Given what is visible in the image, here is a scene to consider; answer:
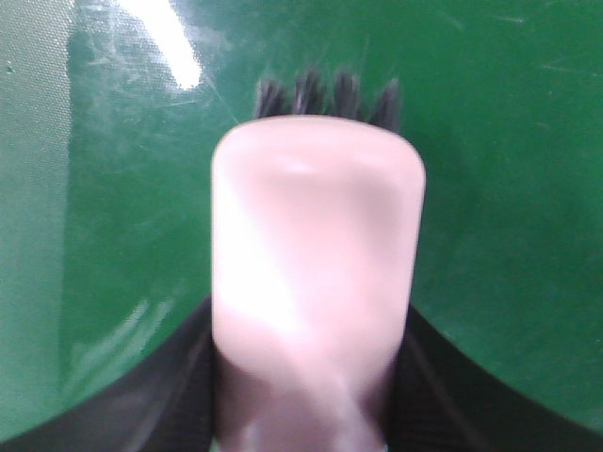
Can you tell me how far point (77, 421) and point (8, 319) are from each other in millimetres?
197

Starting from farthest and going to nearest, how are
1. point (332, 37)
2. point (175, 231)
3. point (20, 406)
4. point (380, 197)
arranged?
point (20, 406) > point (175, 231) > point (332, 37) > point (380, 197)

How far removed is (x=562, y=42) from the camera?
0.185 metres

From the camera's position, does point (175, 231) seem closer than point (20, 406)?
Yes

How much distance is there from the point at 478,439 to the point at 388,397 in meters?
0.038

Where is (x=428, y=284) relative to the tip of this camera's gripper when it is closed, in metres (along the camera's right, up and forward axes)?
(0.058, -0.005, 0.097)

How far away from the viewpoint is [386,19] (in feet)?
0.605

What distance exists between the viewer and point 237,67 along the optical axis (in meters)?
0.190

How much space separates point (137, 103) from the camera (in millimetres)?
196

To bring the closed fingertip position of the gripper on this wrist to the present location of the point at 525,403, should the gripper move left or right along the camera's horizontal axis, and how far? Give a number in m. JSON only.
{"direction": "right", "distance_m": 0.035}

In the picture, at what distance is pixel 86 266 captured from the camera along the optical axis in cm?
21.8

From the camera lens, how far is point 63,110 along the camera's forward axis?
0.649 ft

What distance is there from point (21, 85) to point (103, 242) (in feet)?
0.243

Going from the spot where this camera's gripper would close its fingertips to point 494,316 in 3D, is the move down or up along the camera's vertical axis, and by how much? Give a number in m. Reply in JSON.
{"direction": "down", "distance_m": 0.020}

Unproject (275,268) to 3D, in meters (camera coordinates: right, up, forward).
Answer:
(-0.005, -0.011, 0.091)

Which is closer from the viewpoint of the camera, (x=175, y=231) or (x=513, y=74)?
(x=513, y=74)

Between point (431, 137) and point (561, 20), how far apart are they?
0.212 ft

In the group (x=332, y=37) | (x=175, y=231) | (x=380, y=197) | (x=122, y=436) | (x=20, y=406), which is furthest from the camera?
(x=20, y=406)

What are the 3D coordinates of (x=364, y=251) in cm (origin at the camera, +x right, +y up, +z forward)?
(1.2, -0.8, 9.1)

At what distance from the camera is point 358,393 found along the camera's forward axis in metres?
0.100

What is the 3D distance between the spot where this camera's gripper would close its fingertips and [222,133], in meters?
0.106

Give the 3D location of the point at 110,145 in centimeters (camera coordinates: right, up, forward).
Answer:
(-8.2, 2.8, 20.1)

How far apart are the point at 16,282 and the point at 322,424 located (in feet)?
0.606

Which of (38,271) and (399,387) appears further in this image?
(38,271)

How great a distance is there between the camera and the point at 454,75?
0.190 metres

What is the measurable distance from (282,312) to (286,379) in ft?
0.051

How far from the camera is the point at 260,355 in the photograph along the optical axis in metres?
0.096
